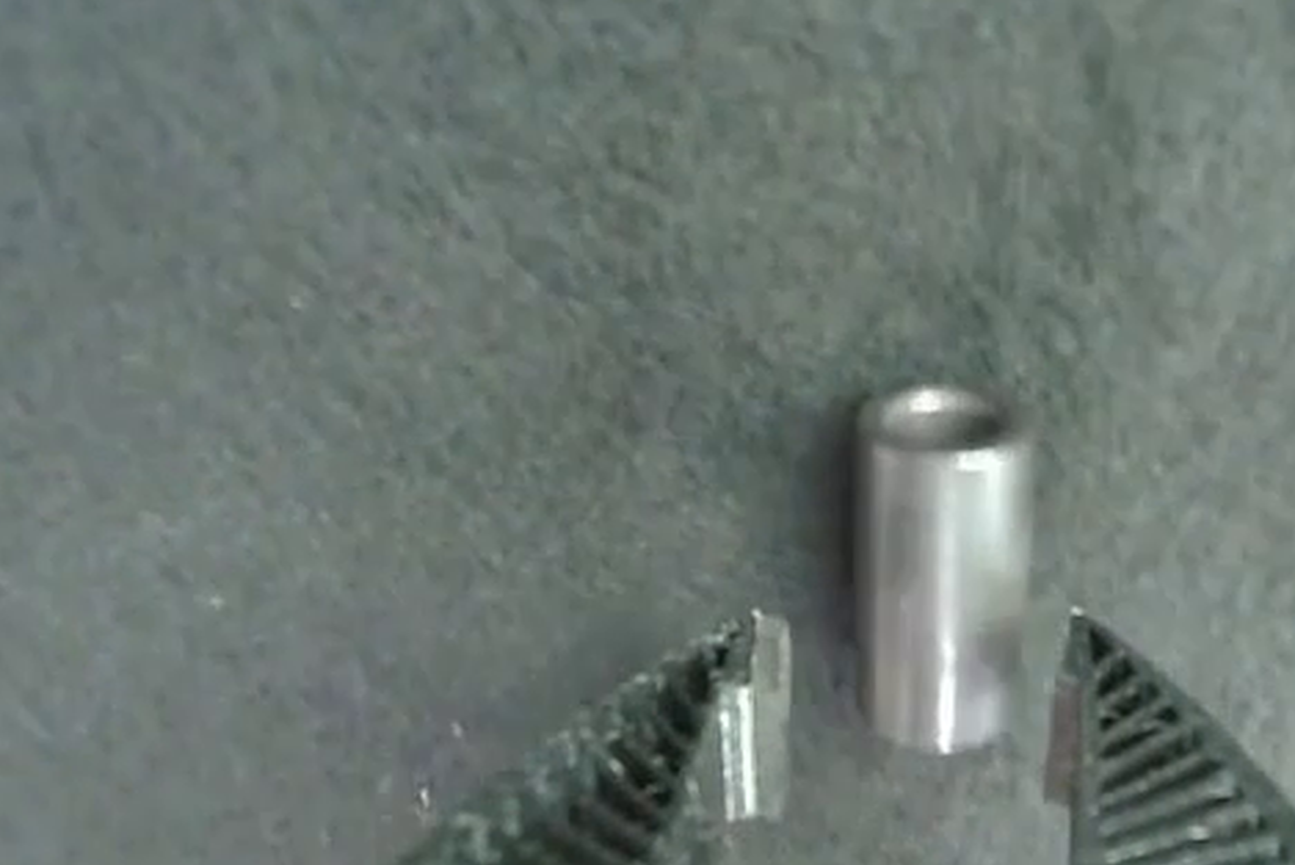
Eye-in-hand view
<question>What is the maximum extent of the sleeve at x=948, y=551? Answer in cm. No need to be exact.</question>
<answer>Approximately 4 cm.</answer>
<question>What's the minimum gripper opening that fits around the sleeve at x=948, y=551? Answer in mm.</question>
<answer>Approximately 19 mm.</answer>
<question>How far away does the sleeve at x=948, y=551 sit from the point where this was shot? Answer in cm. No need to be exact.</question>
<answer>Approximately 13 cm.</answer>
